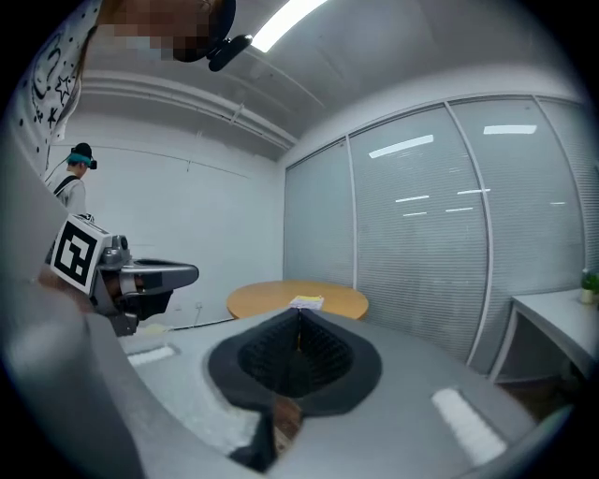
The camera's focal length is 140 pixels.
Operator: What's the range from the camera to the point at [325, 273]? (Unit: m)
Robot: 1.556 m
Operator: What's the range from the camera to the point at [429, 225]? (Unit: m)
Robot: 0.900 m
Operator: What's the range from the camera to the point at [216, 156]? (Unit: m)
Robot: 1.693 m
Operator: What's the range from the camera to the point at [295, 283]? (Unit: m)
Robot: 1.392 m
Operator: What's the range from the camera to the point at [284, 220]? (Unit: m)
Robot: 2.133 m
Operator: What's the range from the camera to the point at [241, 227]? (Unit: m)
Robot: 1.890 m
